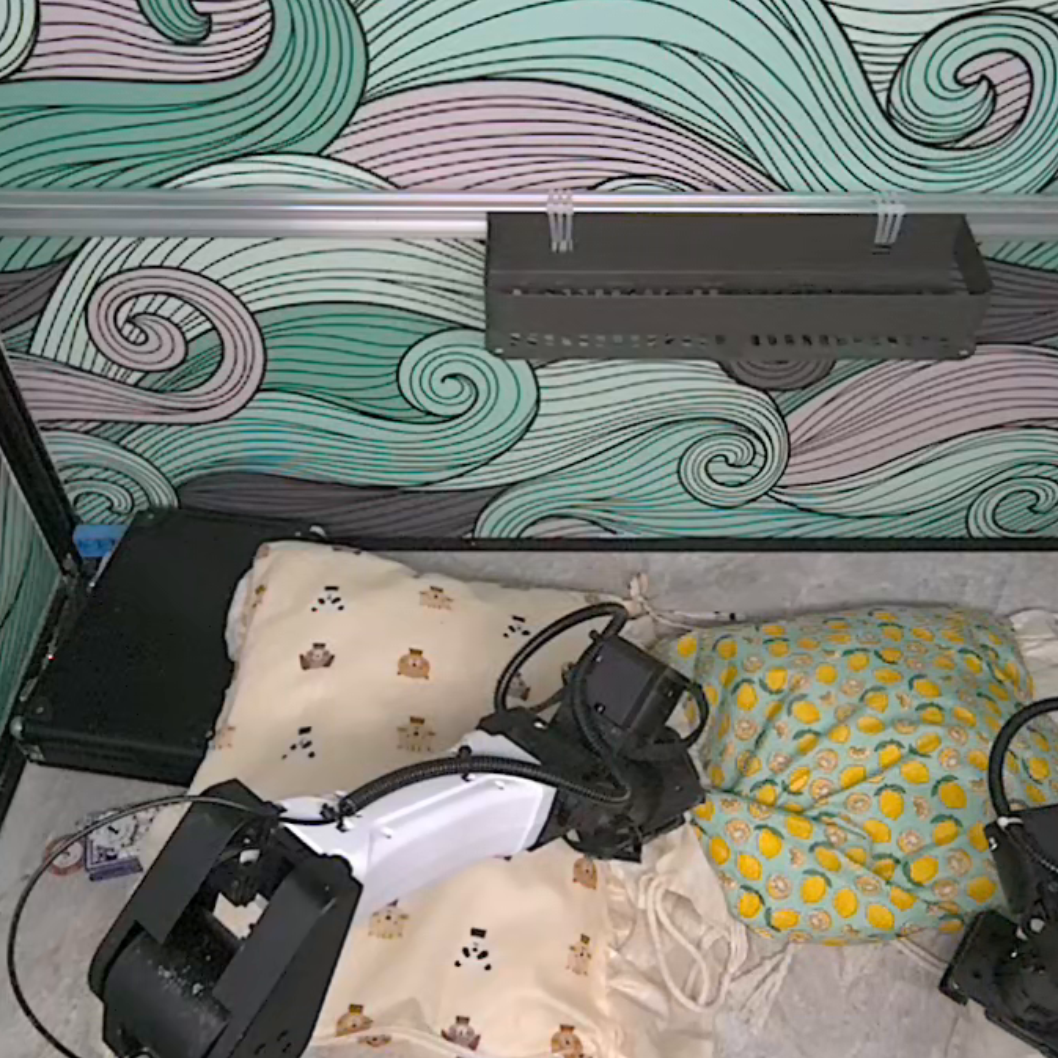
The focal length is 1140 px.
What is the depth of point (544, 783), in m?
0.657
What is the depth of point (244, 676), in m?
0.968
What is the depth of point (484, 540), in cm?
127.9
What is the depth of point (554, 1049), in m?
0.858
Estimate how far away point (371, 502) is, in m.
1.235
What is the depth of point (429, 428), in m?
1.173
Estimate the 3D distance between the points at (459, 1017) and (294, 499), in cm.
62.5
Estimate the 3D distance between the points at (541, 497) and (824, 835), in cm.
50.9
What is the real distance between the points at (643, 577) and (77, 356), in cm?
59.8
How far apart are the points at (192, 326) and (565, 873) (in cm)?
62.3
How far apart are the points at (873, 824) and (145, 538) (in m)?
0.765
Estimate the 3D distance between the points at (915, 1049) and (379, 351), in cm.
78.3
